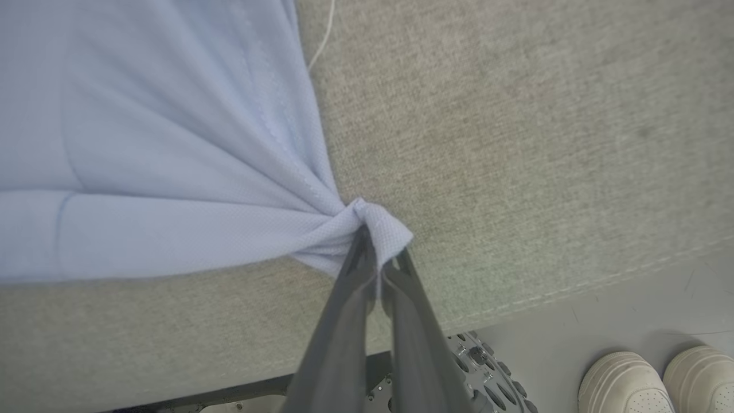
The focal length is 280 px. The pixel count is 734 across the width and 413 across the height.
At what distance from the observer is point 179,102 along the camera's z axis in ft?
0.29

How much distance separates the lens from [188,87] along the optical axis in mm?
88

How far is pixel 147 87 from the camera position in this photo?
0.09 meters

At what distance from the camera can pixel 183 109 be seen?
9.0 centimetres

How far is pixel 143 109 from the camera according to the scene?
90mm
